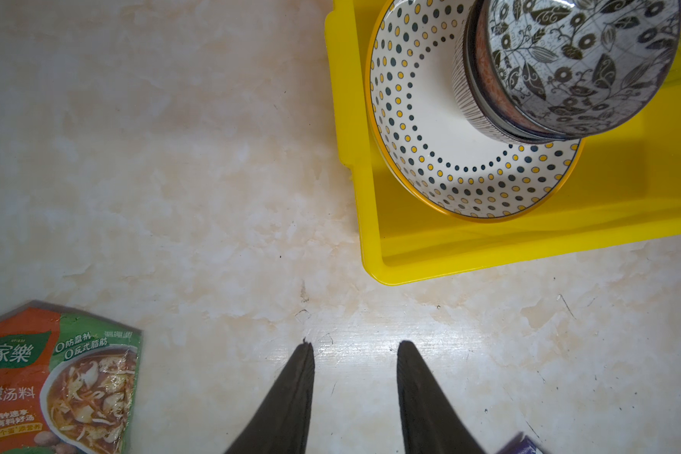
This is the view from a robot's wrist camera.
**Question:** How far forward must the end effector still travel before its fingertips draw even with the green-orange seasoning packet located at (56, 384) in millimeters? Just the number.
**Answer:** 81

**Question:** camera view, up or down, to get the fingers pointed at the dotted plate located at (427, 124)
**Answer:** up

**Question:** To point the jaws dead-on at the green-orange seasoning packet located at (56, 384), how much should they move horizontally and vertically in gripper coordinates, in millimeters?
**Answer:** 256 to the left, 138 down

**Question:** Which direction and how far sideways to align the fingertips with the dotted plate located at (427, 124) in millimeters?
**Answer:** 70 to the right

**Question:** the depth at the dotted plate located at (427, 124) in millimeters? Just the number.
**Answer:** 233

